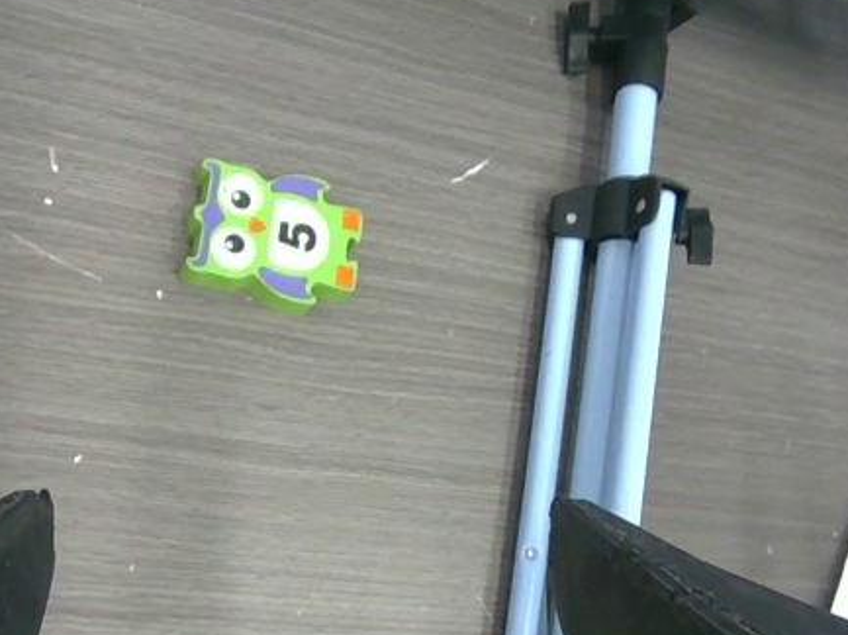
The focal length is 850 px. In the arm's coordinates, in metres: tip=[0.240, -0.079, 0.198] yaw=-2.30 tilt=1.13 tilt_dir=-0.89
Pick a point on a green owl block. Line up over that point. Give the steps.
Green owl block: pixel (275, 238)
Where the gripper would land: (144, 565)
Error right in the picture: about 0.041 m
Error up in the picture: about 0.128 m
Picture right, in the arm's axes = (cos(yaw), sin(yaw)) = (cos(-2.30), sin(-2.30)) = (-0.666, -0.746)
Picture up, in the arm's axes = (-sin(yaw), cos(yaw)) = (0.746, -0.666)
Move = error right * picture right + error up * picture up = 0.041 * (-0.666, -0.746) + 0.128 * (0.746, -0.666) = (0.068, -0.116) m
New position = tip + move = (0.240, -0.079) + (0.068, -0.116) = (0.308, -0.195) m
Length of the move = sqrt(0.068^2 + (-0.116)^2) = 0.134 m
Already lined up (within 0.02 m)? 0.134 >= 0.02, so no
